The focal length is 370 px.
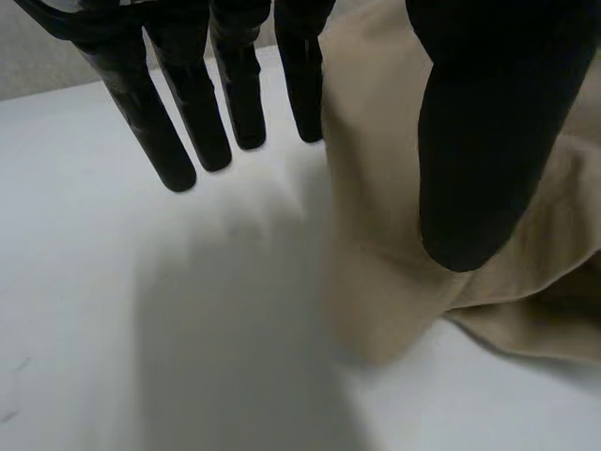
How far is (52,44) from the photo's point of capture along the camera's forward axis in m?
0.558

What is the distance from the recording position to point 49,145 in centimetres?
45.7

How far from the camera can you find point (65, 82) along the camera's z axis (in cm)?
58.8

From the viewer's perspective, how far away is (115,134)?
0.471 metres

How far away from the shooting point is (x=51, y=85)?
585 millimetres

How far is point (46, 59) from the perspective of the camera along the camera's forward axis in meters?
0.566

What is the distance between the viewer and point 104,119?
19.64 inches

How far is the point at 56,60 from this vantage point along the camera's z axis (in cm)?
57.0
